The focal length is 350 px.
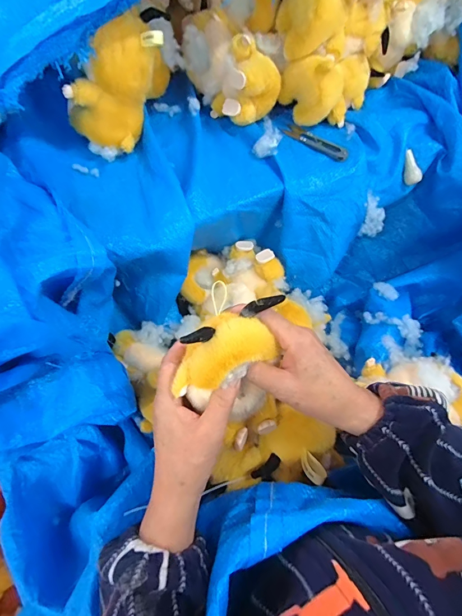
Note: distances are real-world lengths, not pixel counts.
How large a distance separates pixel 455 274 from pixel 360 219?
16.4cm

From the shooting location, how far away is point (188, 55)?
459 millimetres

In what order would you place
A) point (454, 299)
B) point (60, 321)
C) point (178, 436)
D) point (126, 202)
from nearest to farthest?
point (178, 436) → point (60, 321) → point (126, 202) → point (454, 299)

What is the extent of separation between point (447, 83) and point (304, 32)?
0.221 m

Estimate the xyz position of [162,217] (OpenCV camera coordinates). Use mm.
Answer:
(-79, -103, 404)

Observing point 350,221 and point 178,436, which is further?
point 350,221

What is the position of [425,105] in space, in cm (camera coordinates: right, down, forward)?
(27.3, -28.5, 49.5)

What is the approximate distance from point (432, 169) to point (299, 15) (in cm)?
27.0

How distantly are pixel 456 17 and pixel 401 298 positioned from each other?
38.3 centimetres

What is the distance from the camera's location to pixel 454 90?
0.480m

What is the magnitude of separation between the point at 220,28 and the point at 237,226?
0.242 m

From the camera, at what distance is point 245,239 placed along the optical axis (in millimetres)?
521

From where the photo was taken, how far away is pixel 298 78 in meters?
0.449

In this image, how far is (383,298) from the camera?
0.521 metres

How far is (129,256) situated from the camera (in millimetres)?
388

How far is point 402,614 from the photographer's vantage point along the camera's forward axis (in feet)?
0.648

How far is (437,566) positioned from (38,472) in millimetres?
506

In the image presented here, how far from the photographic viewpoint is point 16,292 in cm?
27.5

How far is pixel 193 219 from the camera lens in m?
0.410

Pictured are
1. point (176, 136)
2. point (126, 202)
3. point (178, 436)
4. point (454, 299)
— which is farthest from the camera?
point (454, 299)

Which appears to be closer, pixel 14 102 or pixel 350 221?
pixel 14 102

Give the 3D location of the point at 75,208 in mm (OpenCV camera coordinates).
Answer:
(-172, -110, 391)

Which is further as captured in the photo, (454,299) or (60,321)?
(454,299)
